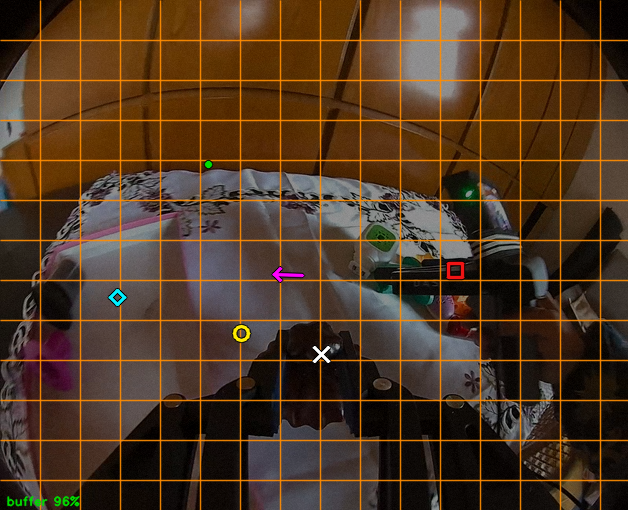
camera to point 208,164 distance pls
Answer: Roughly 43.6 cm from the viewpoint.
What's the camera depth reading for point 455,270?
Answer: Its depth is about 16.2 cm.
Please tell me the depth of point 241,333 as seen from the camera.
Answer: Approximately 20.4 cm.
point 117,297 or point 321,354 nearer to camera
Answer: Going with point 321,354.
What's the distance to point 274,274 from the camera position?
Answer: About 26.1 cm.
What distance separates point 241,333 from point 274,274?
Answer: Just about 8.0 cm.
